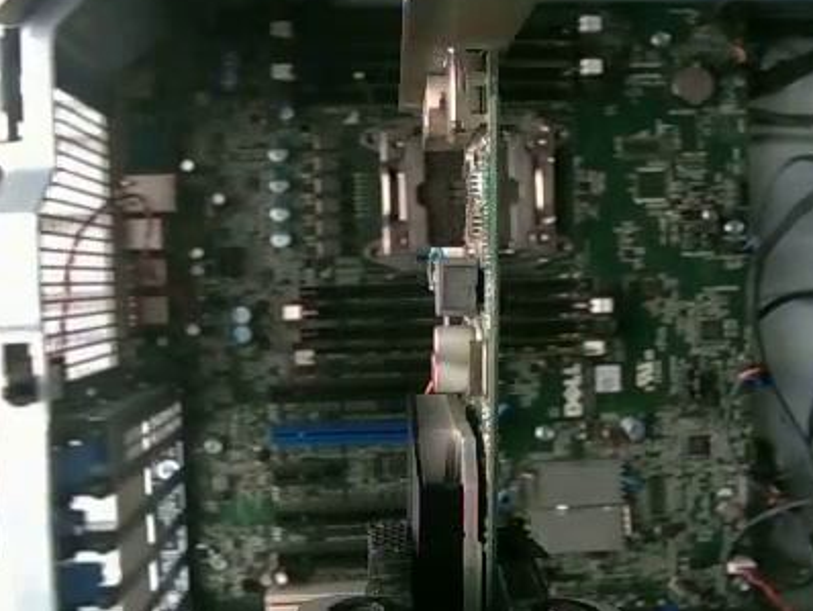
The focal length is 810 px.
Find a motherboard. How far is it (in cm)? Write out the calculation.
Location: (315, 229)
Opposite edges: (142, 316), (742, 296)
Size in pixels = sqrt((742 - 142)^2 + (316 - 296)^2) = 600 px
Actual size: about 29.6 cm
Distance = focal length * actual size / size in pixels = 810 * 29.6 / 600 = 40.0 cm
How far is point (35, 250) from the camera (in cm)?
24.5
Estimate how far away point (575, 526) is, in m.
0.401
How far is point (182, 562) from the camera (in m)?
0.388
